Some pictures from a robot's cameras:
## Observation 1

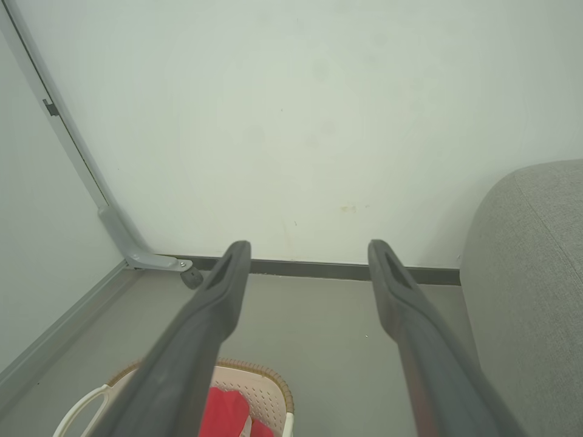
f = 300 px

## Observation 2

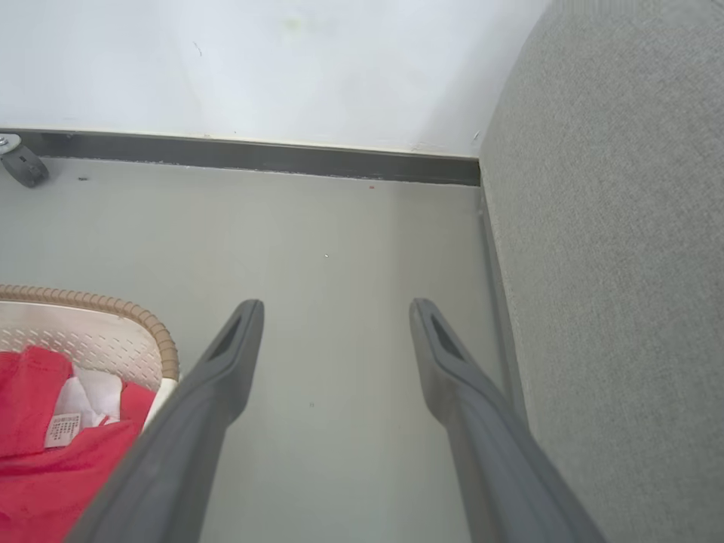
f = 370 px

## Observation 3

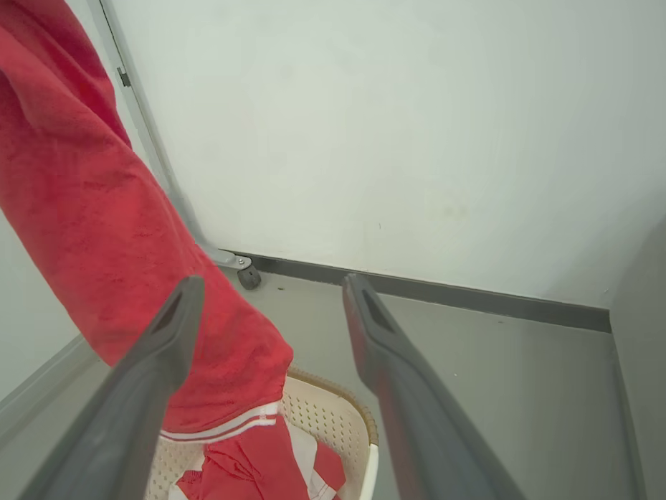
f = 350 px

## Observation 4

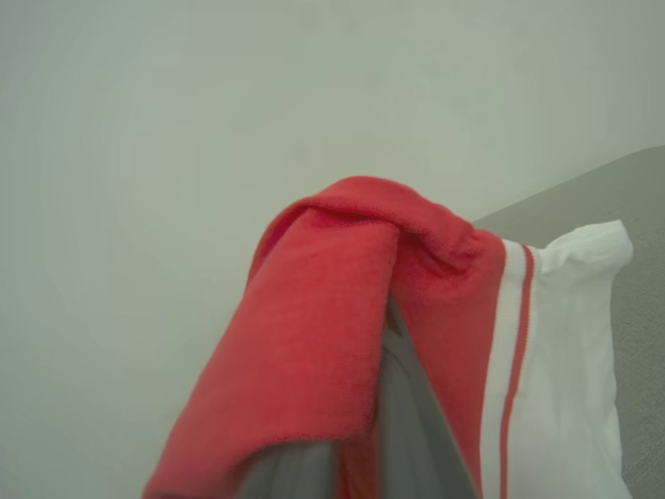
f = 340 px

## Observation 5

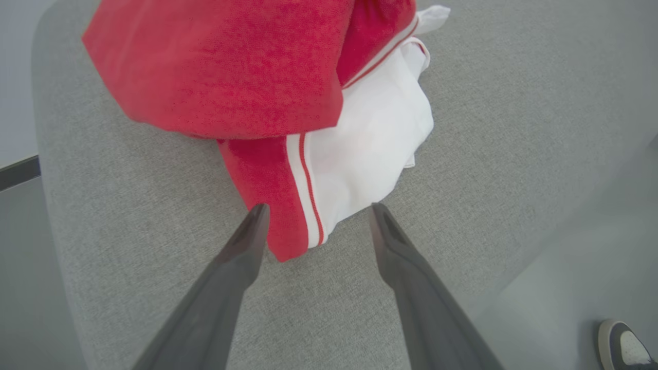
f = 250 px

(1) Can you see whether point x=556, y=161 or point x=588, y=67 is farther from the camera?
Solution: Point x=588, y=67
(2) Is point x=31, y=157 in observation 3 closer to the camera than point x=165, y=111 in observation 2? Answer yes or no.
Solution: Yes
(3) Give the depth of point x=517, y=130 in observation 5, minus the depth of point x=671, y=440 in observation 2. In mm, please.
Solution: 56 millimeters
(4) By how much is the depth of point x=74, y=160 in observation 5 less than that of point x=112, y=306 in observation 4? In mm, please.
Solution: 436 millimeters
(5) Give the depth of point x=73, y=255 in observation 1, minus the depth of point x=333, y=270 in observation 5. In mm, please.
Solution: 573 millimeters
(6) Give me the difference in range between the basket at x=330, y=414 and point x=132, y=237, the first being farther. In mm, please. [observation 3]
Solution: 260 millimeters
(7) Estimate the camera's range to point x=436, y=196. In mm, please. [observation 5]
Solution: 170 millimeters
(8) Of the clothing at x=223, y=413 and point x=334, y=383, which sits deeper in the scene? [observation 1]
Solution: Point x=334, y=383
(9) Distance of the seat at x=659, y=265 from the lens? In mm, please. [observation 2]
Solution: 167 millimeters
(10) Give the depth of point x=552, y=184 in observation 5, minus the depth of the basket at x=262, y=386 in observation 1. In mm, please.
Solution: -224 millimeters
